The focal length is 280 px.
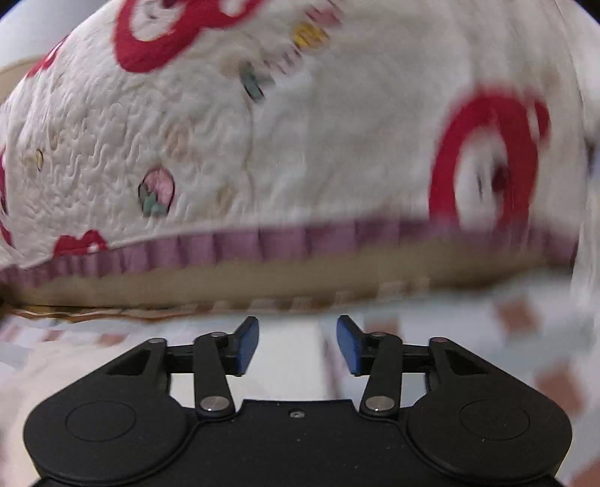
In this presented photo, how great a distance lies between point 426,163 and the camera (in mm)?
271

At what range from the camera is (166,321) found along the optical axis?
14.84 inches

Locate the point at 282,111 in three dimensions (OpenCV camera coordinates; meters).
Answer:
(-0.023, -0.151, 0.257)

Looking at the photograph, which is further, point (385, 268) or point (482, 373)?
point (385, 268)

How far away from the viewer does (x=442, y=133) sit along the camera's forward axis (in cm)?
25.2

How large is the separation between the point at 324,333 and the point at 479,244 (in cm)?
22.6

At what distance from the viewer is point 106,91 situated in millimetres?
261

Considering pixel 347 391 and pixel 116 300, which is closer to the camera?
pixel 347 391

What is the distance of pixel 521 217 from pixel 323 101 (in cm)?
28.7

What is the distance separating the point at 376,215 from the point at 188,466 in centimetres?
29.8

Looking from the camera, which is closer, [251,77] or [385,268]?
[251,77]

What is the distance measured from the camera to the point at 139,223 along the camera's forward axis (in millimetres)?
327

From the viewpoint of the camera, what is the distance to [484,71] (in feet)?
0.700

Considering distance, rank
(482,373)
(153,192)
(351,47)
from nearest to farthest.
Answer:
(482,373), (351,47), (153,192)

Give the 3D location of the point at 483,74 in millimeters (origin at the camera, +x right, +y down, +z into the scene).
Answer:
(202, -210, 215)

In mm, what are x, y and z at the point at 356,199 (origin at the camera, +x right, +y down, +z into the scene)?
(56, -66, 296)

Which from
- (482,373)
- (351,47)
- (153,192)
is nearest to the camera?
(482,373)

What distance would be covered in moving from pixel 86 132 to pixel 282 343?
1.294ft

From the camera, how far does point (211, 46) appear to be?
22.5cm

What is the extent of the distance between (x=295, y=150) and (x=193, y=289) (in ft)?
0.758

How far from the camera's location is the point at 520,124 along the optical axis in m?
0.231

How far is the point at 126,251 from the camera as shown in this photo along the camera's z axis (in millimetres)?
348

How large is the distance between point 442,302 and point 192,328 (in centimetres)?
34.2
